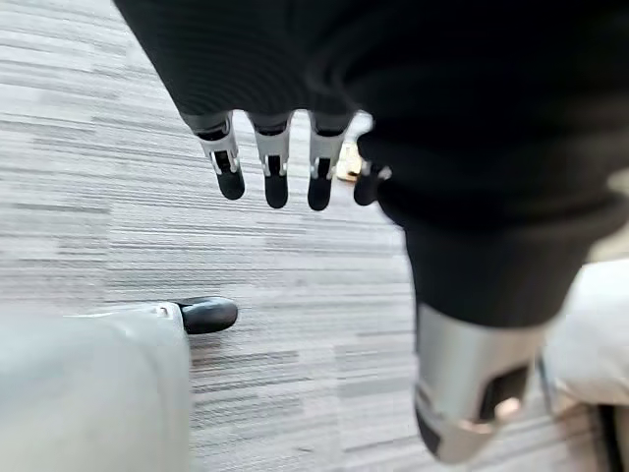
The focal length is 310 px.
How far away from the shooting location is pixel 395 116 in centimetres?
4.8

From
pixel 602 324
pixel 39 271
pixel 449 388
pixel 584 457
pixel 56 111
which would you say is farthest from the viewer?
pixel 584 457

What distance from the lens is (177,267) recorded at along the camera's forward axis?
0.64 m

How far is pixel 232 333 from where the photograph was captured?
64.3 centimetres

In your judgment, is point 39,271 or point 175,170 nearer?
point 39,271

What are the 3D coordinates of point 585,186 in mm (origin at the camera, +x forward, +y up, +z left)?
(43, 9, -37)

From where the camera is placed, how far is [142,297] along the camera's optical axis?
0.60m

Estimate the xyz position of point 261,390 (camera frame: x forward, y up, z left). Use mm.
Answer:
(639, -286, 124)

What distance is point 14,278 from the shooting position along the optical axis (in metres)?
0.53

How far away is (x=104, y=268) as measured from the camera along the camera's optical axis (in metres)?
0.59

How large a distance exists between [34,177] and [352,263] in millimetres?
688

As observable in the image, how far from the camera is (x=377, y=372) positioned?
0.75 metres

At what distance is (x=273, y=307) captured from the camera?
69.0cm

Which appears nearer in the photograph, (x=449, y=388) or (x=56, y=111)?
(x=449, y=388)

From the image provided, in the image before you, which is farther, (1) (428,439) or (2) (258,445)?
(2) (258,445)

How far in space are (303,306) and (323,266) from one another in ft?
0.37

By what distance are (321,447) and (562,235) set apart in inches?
29.28

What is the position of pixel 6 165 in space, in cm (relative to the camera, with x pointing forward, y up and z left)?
(57.7, 16.7, 59.9)

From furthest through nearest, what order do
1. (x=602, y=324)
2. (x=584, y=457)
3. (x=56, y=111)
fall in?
(x=584, y=457), (x=602, y=324), (x=56, y=111)

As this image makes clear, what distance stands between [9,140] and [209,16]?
81.5 cm

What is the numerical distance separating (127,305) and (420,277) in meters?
0.66

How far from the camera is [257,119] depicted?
0.311ft

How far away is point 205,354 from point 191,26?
2.104ft
